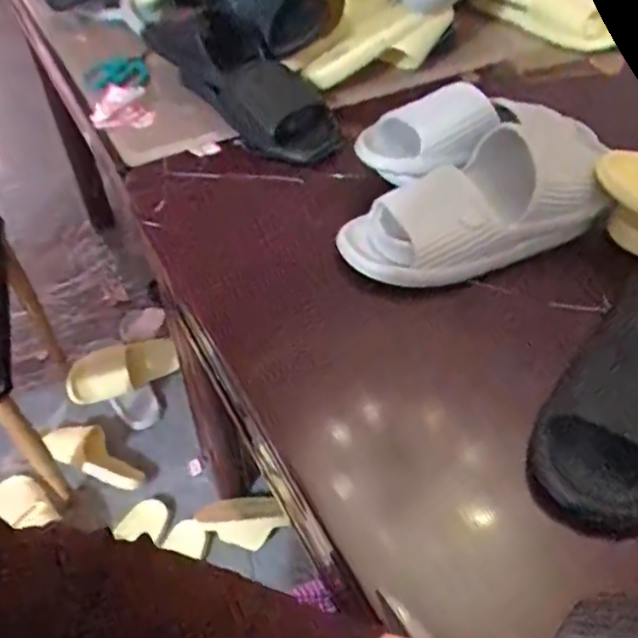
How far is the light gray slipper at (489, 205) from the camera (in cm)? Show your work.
Edge pixels: (378, 281), (579, 121)
Physical span across the view ≈ 25.6 cm
Span in pixels = √((579 - 378)² + (281 - 121)²) = 257 px
Focal length ≈ 590 px
Distance from the camera = focal length · physical span / span in pixels = 590 · 25.6 / 257 = 58.8 cm
